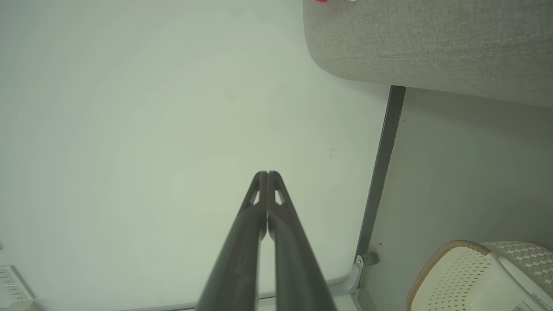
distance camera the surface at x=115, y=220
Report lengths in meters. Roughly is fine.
0.65 meters from the camera.
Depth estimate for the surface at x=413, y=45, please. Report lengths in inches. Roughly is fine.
The depth is 7 inches.
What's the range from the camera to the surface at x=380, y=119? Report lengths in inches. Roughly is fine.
Somewhere near 25 inches.
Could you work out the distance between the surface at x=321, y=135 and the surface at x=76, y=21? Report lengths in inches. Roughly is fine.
Roughly 25 inches in a straight line.
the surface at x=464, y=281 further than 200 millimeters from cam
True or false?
true
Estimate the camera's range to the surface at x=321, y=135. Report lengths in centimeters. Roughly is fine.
That's 64 centimeters.
